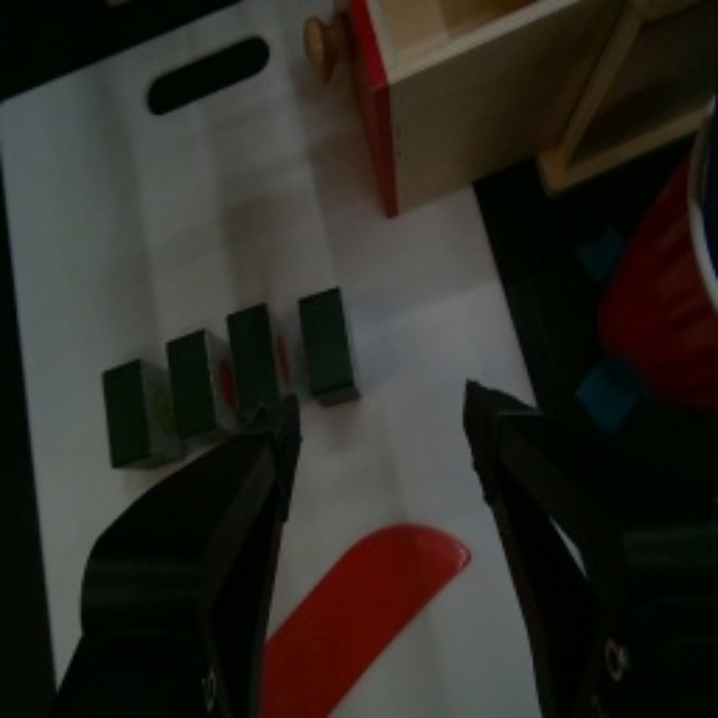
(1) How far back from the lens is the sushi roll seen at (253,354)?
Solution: About 7.6 inches.
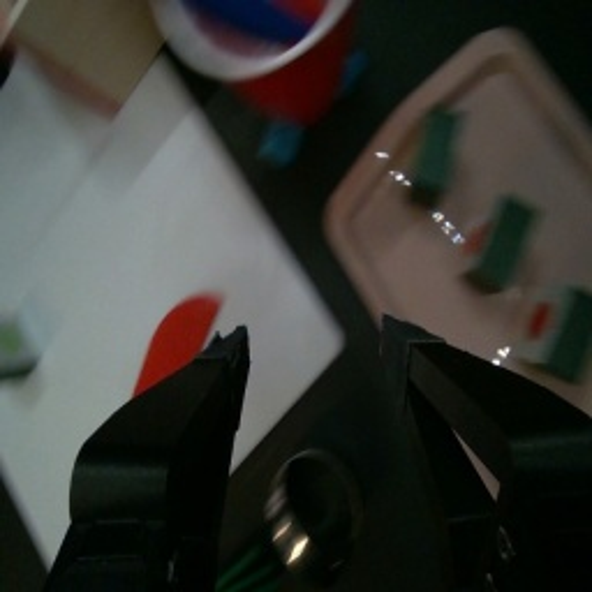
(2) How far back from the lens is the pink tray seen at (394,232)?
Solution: About 9.7 inches.
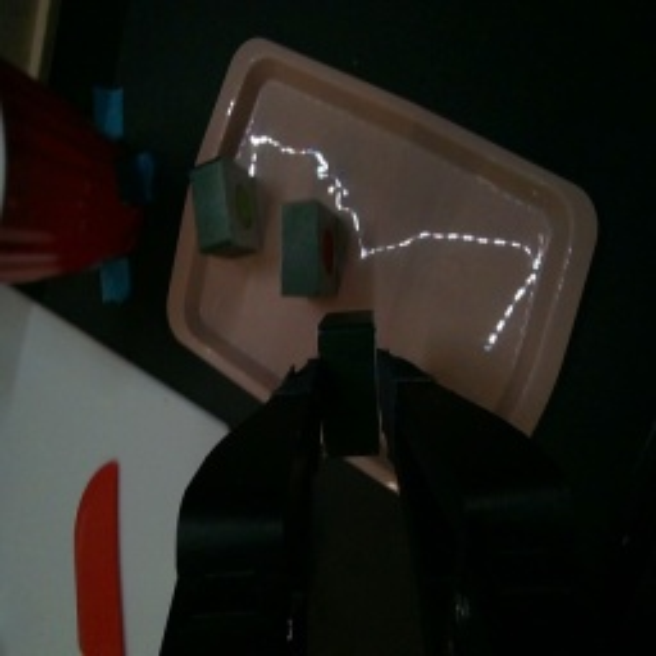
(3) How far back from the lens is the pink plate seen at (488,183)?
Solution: About 7.9 inches.
